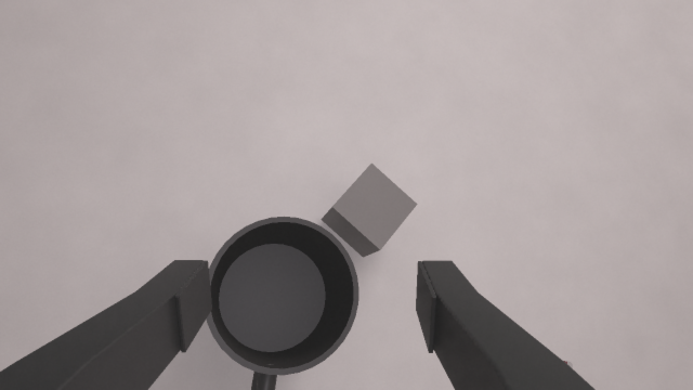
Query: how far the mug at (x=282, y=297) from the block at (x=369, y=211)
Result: approx. 87 mm
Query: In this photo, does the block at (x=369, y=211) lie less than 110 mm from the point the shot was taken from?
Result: no
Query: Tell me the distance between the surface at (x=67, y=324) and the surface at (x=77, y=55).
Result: approx. 192 mm
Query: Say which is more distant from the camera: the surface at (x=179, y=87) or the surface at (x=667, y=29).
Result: the surface at (x=667, y=29)
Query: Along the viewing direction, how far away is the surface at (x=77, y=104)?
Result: approx. 301 mm
